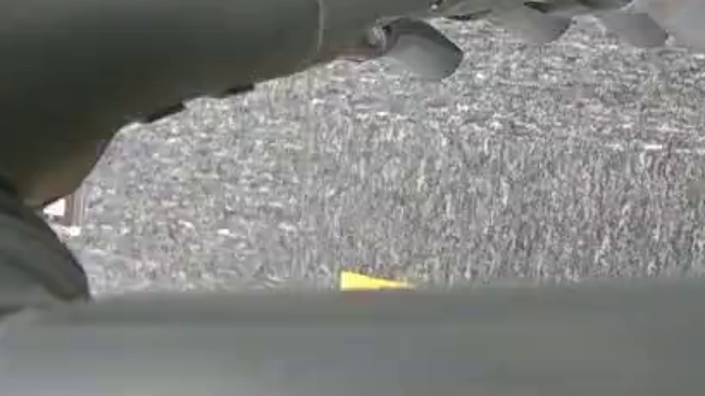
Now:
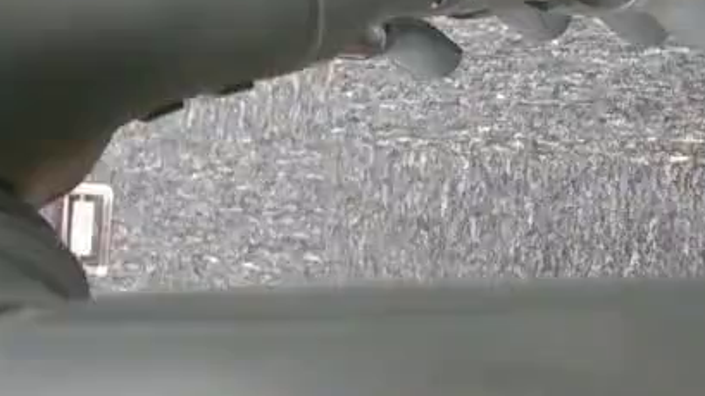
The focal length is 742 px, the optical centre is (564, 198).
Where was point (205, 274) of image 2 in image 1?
[180, 239]
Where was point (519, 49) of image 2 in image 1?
[505, 37]
